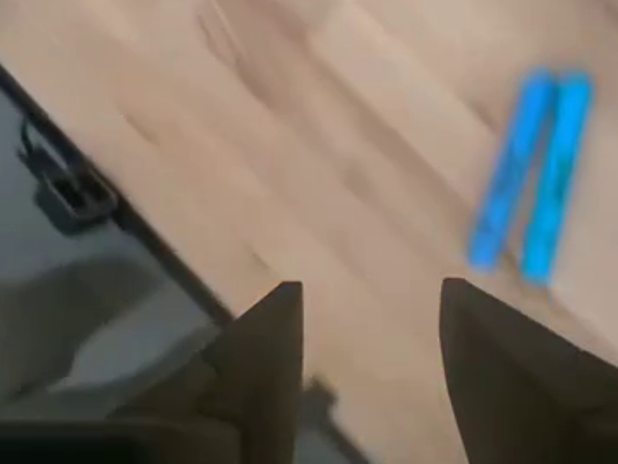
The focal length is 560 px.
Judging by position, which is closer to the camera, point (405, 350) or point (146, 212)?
point (405, 350)

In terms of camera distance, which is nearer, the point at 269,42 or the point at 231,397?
the point at 231,397

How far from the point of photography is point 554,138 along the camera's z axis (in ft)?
1.01

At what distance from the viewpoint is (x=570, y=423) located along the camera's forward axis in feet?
0.20

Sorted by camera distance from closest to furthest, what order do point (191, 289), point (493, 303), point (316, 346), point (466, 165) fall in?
point (493, 303), point (466, 165), point (316, 346), point (191, 289)

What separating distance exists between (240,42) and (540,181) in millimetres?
220

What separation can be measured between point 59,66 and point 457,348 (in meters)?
0.46

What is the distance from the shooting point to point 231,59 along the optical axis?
1.299 feet

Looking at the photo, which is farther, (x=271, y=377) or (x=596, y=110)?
(x=596, y=110)

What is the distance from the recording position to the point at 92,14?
17.13 inches

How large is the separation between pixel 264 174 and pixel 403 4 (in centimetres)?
15.2

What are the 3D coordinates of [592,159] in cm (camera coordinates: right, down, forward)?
(16.3, -4.2, 31.8)

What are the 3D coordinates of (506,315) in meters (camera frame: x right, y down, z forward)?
(0.031, 0.013, 0.087)

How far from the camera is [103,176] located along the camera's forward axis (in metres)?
0.48

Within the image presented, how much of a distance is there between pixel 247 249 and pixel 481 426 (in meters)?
0.36

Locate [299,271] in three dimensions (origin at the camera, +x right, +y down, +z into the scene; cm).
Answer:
(-0.7, 2.9, 42.2)

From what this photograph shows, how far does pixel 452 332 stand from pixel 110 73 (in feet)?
1.37

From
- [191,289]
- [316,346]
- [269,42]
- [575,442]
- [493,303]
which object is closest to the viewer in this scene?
[575,442]

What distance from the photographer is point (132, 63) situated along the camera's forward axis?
43.3cm

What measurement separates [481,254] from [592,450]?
0.977ft

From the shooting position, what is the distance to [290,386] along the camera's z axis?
0.09 metres

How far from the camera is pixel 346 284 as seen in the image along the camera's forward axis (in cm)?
40.9

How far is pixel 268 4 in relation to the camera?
0.37 metres
